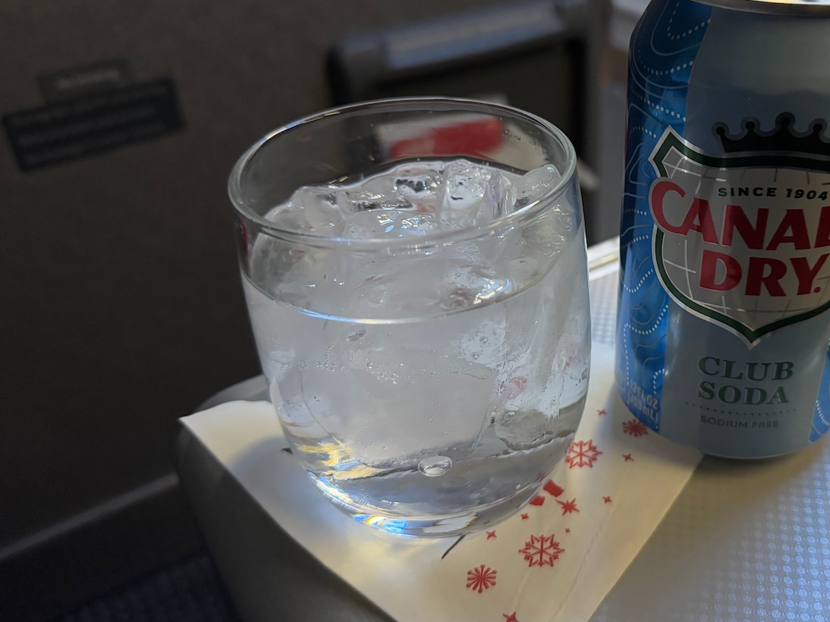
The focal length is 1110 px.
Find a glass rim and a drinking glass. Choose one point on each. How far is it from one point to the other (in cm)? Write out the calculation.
Glass rim: pixel (404, 240), depth ≈ 22.6 cm
Drinking glass: pixel (420, 303), depth ≈ 24.0 cm
Gap in the image plane ≈ 1.3 cm
Depth gap = 24.0 − 22.6 = 1.4 cm
Distance = √(gap in the image plane² + depth gap²) = √(1.3² + 1.4²) = 1.9 cm
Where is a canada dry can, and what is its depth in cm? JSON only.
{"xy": [757, 190], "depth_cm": 24.3}
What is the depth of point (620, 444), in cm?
30.2
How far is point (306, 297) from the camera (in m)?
0.24
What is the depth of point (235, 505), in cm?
29.0
